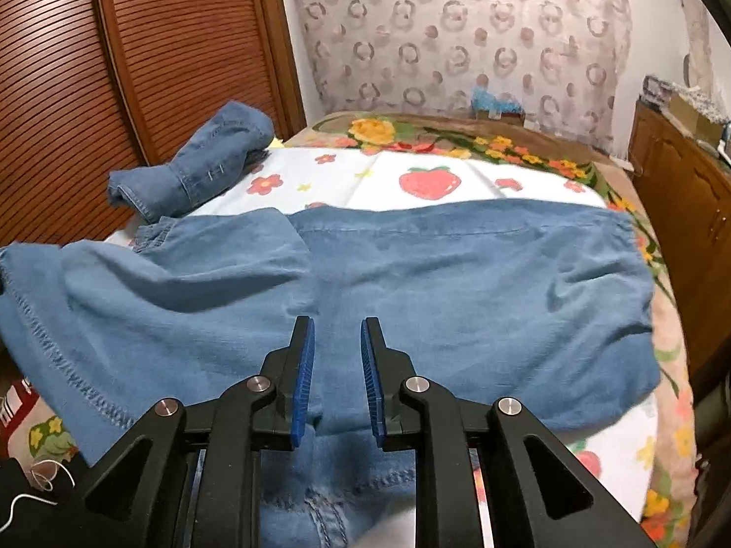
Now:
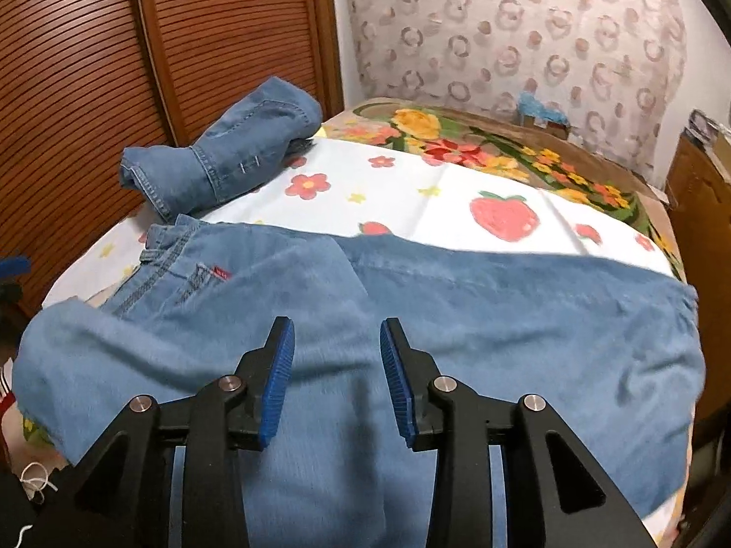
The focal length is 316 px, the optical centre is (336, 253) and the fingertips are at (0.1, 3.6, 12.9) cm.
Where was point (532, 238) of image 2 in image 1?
[452, 194]
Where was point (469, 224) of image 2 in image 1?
[396, 192]
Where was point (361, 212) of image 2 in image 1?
[307, 196]
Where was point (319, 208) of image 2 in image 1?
[274, 198]
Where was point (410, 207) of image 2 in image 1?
[347, 187]
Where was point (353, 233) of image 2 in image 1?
[299, 210]
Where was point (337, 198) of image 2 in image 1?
[288, 190]
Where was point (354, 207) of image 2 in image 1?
[302, 194]
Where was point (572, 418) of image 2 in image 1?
[500, 324]
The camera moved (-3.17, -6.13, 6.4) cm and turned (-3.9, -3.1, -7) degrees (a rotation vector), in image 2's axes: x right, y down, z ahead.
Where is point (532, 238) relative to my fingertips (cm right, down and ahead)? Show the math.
Match in image 1: (452, 194)
Lens distortion: significant, but it mostly cancels in the depth
Corrected for the turn = (452, 194) rotated by (3.9, 3.1, 7) degrees = (482, 186)
Disparity in y = 186 - 238 = -52 px
Pixels from centre = 186 - 253 = -67 px
Depth = (focal length * move down - pixels from centre * move ahead) / disparity = (316 * (-6.13) - (-67) * 6.4) / (-52) = (-1937.08 - (-428.8)) / (-52) = -1508.28 / (-52) = 29.0 cm
Right of the camera: about 20.9 cm
Down from the camera: about -1.6 cm
From the fingertips = (right, down, depth) - fingertips = (20.9, -1.6, 29.0) - (0.1, 3.6, 12.9) = (20.8, -5.2, 16.1) cm
If I closed now, would that point be between the fingertips? no
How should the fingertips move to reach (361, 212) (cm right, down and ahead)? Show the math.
Match in image 1: (307, 196)
Lens distortion: small
Corrected for the turn = (307, 196) rotated by (3.9, 3.1, 7) degrees = (332, 172)
Disparity in y = 172 - 212 = -40 px
Pixels from centre = 172 - 253 = -81 px
Depth = (focal length * move down - pixels from centre * move ahead) / disparity = (316 * (-6.13) - (-81) * 6.4) / (-40) = (-1937.08 - (-518.4)) / (-40) = -1418.68 / (-40) = 35.5 cm
Right of the camera = (x - centre x) * depth / focal length = (361 - 336) * 35.5 / 316 = 2.8 cm
Down from the camera = (y - centre y) * depth / focal length = (212 - 253) * 35.5 / 316 = -4.6 cm
From the fingertips = (right, down, depth) - fingertips = (2.8, -4.6, 35.5) - (0.1, 3.6, 12.9) = (2.7, -8.2, 22.6) cm
If I closed now, would that point be between the fingertips? no
